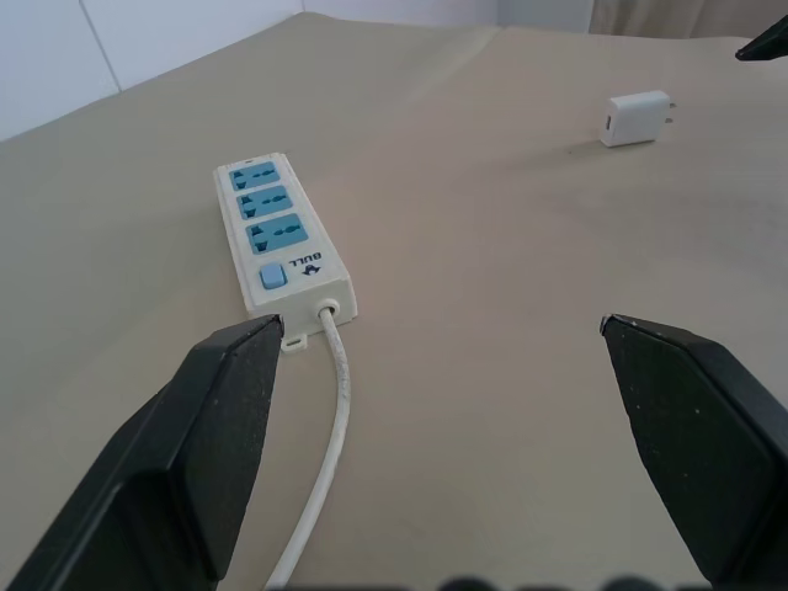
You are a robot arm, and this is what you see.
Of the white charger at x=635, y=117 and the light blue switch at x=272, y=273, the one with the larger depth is the white charger.
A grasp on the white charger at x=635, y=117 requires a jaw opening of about 0.052 m.
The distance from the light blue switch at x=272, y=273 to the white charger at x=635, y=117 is 0.328 m.
